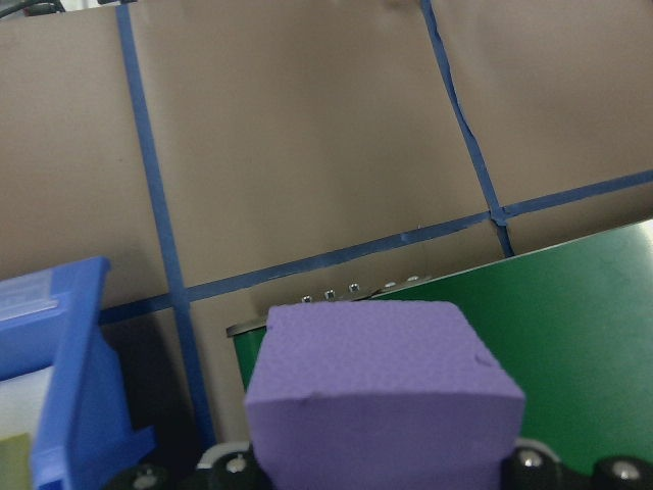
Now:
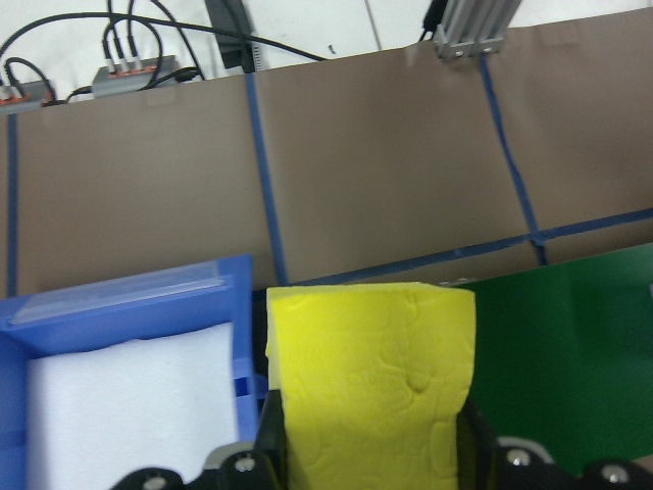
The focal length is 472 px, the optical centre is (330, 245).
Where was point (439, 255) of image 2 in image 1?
[380, 243]
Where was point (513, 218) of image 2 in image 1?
[469, 193]
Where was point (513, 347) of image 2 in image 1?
hidden
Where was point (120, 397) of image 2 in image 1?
out of view
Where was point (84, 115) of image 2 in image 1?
out of view
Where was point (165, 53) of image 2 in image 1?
out of view
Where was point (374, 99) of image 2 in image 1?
[292, 42]
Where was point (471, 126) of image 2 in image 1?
[415, 77]
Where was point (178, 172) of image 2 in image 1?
[19, 140]
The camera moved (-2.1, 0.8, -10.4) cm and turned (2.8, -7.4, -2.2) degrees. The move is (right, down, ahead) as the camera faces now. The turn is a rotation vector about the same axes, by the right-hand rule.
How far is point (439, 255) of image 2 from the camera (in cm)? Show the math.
Same point in image 1: (380, 243)
Lens distortion: small
With the camera's turn undone = (380, 243) rotated by (-2.8, 7.4, 2.2) degrees = (443, 269)
Parallax in y = 269 − 255 = 14 px
Pixels from centre = 269 − 245 = 24 px
Depth = (focal length × move down − pixels from centre × move ahead) ÷ parallax = (472 × 0.8 − 24 × (-10.4)) ÷ 14 = (377.6 − (-249.6)) ÷ 14 = 627.2 ÷ 14 = 44.8 cm
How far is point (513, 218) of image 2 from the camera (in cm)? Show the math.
Same point in image 1: (469, 193)
Lens distortion: small
With the camera's turn undone = (469, 193) rotated by (-2.8, 7.4, 2.2) degrees = (539, 221)
Parallax in x = 539 − 513 = 26 px
Pixels from centre = 539 − 330 = 209 px
Depth = (focal length × move right − pixels from centre × move ahead) ÷ parallax = (472 × (-2.1) − 209 × (-10.4)) ÷ 26 = (-991.2 − (-2173.6)) ÷ 26 = 1182.4 ÷ 26 = 45.5 cm
